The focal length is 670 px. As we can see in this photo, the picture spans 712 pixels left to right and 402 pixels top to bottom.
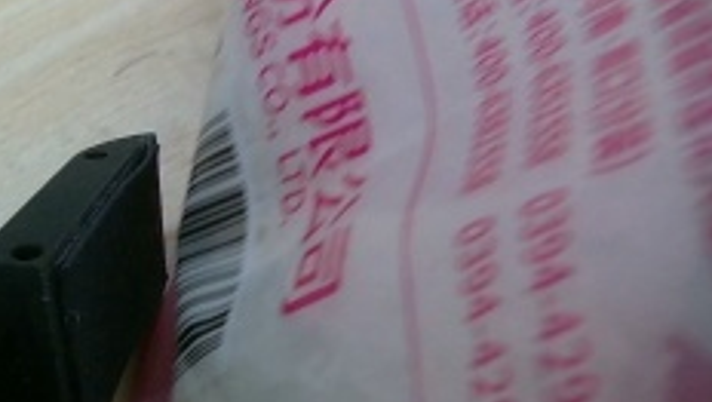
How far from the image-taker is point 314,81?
0.081 m

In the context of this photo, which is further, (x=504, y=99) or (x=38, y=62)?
(x=38, y=62)

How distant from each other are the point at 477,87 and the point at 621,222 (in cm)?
2.1

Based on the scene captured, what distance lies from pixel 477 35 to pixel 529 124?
1.2 centimetres

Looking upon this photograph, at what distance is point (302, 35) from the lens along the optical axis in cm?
8.3

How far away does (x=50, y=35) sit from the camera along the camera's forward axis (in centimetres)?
12.0

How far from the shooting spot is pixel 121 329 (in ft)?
0.282

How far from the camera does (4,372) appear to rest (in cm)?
7.3

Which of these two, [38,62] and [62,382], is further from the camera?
[38,62]

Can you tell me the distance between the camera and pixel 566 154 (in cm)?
6.0

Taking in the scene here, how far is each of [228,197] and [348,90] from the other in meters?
0.023

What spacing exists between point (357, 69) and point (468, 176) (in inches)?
0.82

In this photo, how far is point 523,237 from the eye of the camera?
0.199 feet

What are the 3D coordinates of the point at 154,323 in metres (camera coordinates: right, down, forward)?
(-0.029, 0.018, 0.097)

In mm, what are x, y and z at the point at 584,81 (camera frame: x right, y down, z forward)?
(21, -11, 61)

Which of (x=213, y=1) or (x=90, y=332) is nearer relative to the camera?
(x=90, y=332)

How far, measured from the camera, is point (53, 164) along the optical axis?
0.110 meters

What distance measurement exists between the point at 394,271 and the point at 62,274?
36 millimetres

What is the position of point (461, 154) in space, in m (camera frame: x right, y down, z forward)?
(0.011, -0.005, 0.067)

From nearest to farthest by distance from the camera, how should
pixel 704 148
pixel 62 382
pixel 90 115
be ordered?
1. pixel 704 148
2. pixel 62 382
3. pixel 90 115

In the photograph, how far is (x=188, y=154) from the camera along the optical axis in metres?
0.117

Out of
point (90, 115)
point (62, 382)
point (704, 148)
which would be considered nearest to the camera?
point (704, 148)
